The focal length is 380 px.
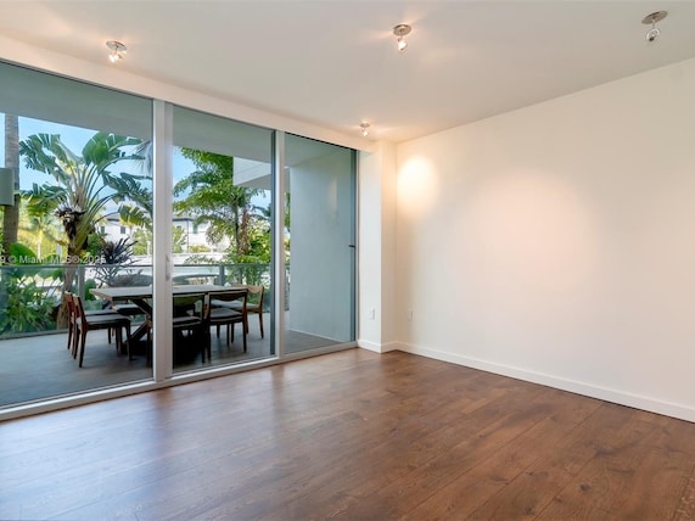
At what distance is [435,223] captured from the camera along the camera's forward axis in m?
4.48

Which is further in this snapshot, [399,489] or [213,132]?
[213,132]

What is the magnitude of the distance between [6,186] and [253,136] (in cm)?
211

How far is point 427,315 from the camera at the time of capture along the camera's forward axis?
4.57 m

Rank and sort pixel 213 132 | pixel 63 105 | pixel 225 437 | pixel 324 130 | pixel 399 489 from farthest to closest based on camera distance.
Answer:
pixel 324 130, pixel 213 132, pixel 63 105, pixel 225 437, pixel 399 489

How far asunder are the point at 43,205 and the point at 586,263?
4.41 metres

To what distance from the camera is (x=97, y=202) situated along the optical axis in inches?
121

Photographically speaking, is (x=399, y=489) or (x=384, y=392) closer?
(x=399, y=489)

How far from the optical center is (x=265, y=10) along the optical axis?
7.46 feet

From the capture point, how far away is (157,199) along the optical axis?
3312 mm

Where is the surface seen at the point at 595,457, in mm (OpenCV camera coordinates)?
(1476, 1171, 2300)

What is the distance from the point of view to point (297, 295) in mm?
4554

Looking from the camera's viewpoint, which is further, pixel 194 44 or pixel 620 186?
pixel 620 186

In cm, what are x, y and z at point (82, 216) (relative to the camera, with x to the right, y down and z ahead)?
(-213, -36, 301)

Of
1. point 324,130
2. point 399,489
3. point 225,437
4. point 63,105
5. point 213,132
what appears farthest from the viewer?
point 324,130

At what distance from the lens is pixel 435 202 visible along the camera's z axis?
4484 millimetres

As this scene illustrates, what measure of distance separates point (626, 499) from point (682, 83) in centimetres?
289

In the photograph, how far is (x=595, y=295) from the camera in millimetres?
3279

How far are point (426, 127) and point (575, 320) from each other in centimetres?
247

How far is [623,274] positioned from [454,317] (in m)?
1.65

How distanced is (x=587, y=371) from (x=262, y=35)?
3.70 meters

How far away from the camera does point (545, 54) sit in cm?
276

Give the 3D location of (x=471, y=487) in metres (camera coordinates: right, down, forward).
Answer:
(0.63, 1.16, 1.97)
